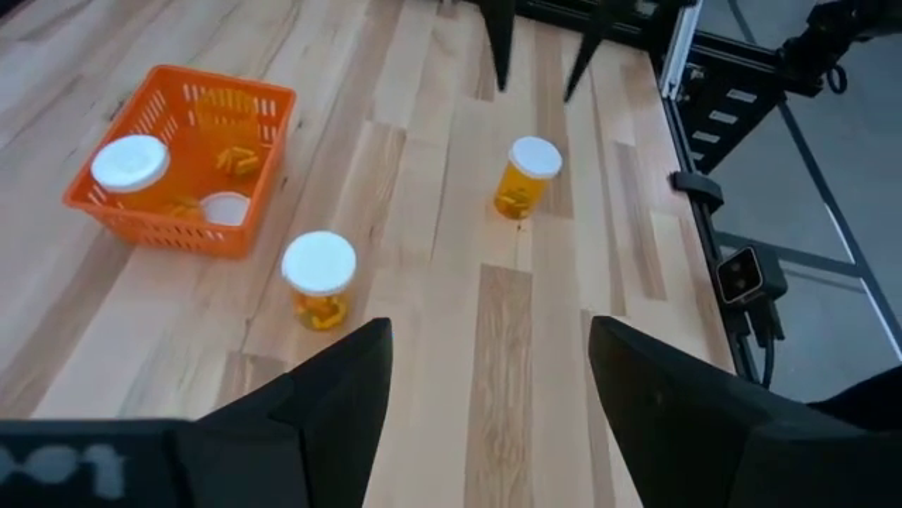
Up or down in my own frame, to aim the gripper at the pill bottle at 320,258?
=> down
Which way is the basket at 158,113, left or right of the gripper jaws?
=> left
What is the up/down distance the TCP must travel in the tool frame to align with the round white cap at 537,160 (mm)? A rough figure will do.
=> up by 1
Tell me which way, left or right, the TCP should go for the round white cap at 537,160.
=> right
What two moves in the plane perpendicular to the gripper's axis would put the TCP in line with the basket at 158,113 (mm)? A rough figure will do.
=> left by 250 / up by 40
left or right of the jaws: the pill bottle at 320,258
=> left
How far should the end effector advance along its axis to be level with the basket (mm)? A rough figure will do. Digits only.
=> 286
